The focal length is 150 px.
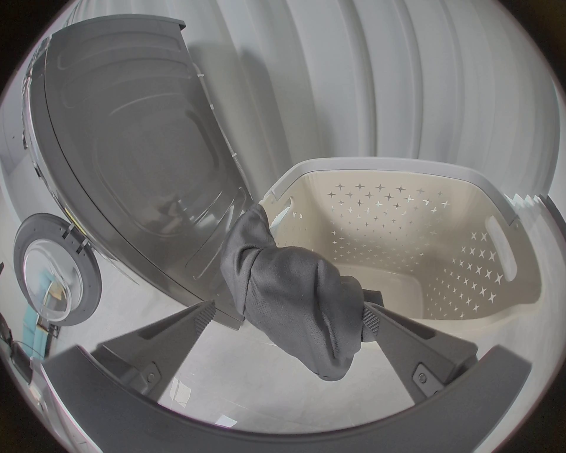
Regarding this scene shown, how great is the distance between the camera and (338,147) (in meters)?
0.513

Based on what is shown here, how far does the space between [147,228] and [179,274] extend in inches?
4.17

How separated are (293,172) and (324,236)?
18.5 cm

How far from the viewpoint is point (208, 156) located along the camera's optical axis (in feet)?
1.092

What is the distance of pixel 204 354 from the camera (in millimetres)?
375

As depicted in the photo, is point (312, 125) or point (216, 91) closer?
point (216, 91)

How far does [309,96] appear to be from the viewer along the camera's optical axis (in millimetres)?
418

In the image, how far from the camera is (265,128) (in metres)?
0.513

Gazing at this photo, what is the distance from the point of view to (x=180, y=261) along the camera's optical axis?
10.04 inches

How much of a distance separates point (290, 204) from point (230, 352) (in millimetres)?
470

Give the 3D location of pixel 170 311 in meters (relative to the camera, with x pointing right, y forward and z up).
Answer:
(-0.494, 0.520, -0.372)

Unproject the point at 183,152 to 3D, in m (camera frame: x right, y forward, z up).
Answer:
(-0.207, 0.262, 0.153)

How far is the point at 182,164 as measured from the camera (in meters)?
0.263

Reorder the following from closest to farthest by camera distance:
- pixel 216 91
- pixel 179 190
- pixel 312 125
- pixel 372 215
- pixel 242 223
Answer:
pixel 242 223 → pixel 179 190 → pixel 372 215 → pixel 216 91 → pixel 312 125

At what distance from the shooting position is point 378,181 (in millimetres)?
257

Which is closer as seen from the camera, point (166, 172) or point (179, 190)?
point (166, 172)

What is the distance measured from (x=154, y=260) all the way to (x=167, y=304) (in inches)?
22.02
